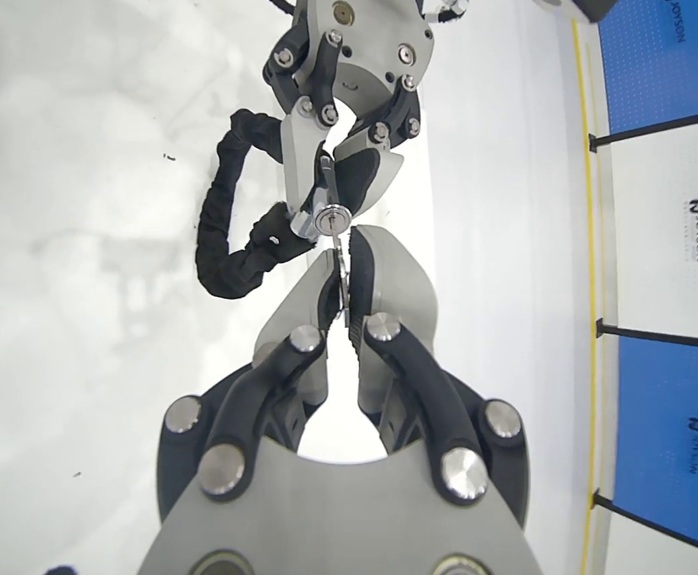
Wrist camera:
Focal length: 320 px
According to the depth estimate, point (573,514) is 2.47 metres from the camera.
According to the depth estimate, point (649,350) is 2.43 metres from the camera.
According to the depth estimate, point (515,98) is 1.71 metres from the camera.
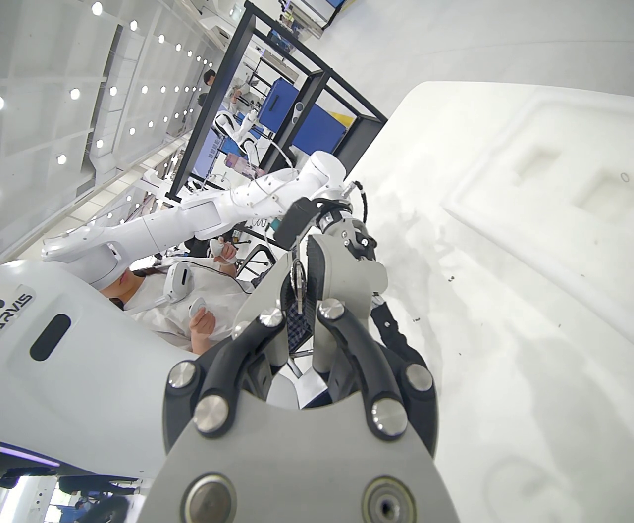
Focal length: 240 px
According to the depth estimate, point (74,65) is 2.85 metres from the camera.
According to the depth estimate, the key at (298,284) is 0.11 metres from the camera.
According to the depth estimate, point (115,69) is 3.55 metres from the camera.
